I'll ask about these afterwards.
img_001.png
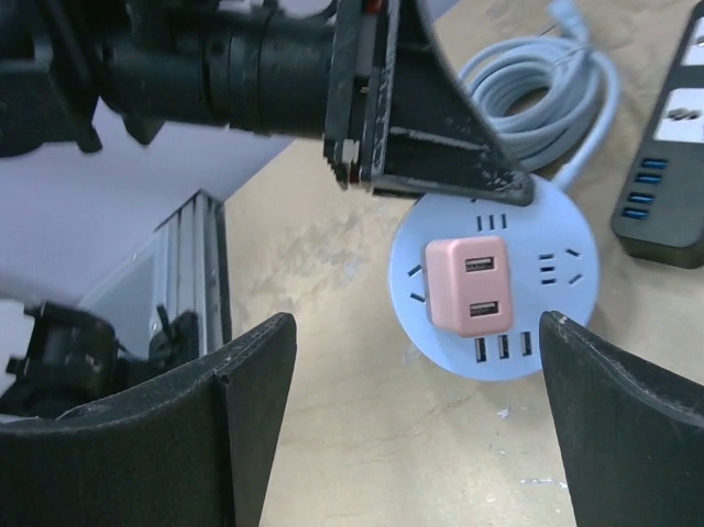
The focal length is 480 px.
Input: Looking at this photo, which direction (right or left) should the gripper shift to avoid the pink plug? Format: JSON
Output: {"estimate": "left"}
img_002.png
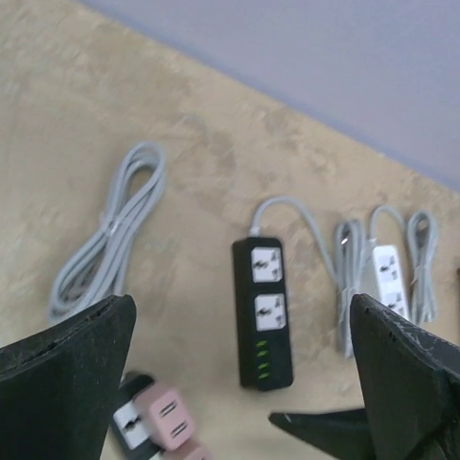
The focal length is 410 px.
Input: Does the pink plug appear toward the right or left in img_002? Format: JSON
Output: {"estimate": "left"}
